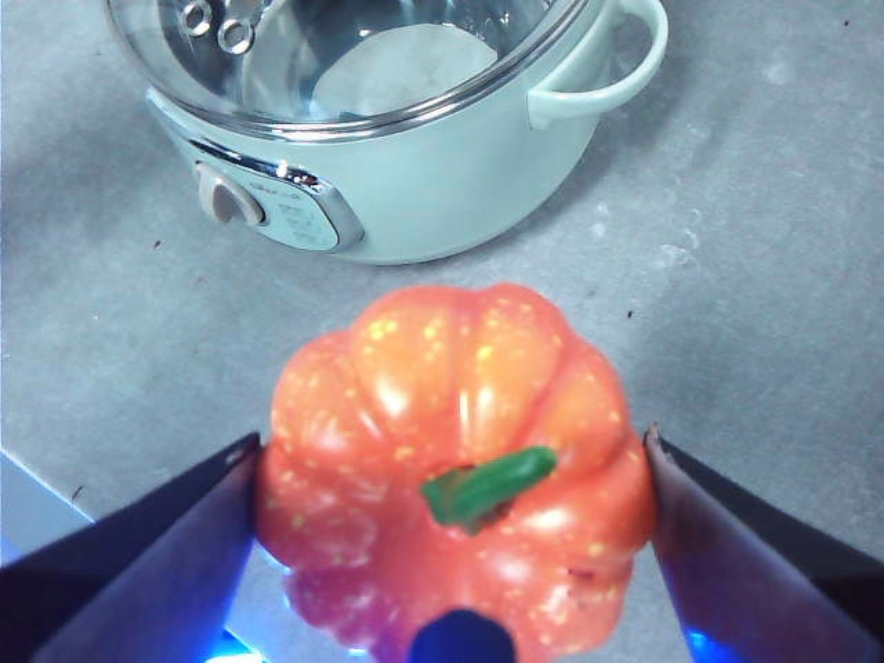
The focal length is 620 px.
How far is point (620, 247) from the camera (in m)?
0.365
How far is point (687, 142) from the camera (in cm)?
38.2
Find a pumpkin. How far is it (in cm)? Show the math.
Location: (456, 471)
Endpoints: (258, 473), (649, 473)
Size in the image = 649 - 258 = 391 px
Actual size ≈ 6.6 cm
Depth = focal length * actual size / size in the image = 620 * 6.6 / 391 = 10.5 cm
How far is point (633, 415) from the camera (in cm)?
33.3
